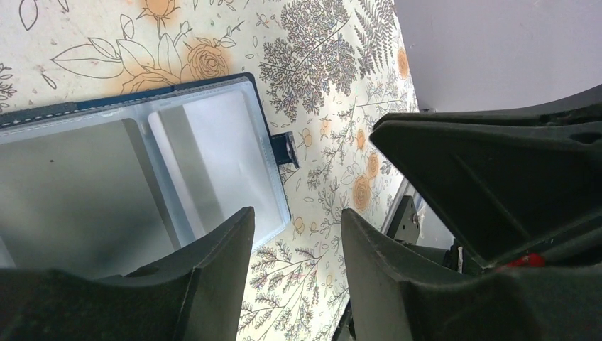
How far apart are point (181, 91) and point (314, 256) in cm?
16.4

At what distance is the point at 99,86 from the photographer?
128mm

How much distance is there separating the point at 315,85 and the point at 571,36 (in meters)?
0.370

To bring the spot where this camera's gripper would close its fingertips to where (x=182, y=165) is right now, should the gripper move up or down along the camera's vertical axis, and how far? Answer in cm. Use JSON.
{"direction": "up", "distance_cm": 2.3}

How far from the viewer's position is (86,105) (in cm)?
12.4

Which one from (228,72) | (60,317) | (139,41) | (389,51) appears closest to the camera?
(60,317)

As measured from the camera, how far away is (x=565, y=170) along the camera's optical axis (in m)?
0.121

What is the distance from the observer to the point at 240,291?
114mm

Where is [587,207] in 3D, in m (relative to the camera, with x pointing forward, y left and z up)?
(0.117, -0.111, -0.013)

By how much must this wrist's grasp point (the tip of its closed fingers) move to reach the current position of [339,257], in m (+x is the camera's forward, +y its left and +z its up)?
(0.134, -0.037, -0.059)

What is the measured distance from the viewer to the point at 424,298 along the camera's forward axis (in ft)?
0.163

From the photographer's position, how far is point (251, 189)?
181 mm

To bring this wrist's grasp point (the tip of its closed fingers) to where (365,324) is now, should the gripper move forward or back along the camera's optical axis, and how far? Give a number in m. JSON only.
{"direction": "back", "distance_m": 0.057}

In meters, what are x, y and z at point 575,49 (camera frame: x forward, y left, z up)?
(0.390, -0.352, 0.160)

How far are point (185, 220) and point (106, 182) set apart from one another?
0.126 ft

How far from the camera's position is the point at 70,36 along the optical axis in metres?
0.120

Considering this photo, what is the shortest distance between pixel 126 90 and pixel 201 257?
96 millimetres

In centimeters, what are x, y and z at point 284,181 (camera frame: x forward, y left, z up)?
(22.3, 1.3, -0.6)

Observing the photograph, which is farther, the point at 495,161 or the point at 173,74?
the point at 173,74

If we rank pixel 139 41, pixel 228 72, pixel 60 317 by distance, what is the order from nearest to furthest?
pixel 60 317, pixel 139 41, pixel 228 72

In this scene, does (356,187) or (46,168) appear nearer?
(46,168)

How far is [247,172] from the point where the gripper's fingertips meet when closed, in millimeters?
47

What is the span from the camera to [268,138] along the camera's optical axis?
0.648 ft

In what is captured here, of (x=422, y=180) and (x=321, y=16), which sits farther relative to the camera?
(x=321, y=16)

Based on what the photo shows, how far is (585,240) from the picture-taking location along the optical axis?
0.122 metres

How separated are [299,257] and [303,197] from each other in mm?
47

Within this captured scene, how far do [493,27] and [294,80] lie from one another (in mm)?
352
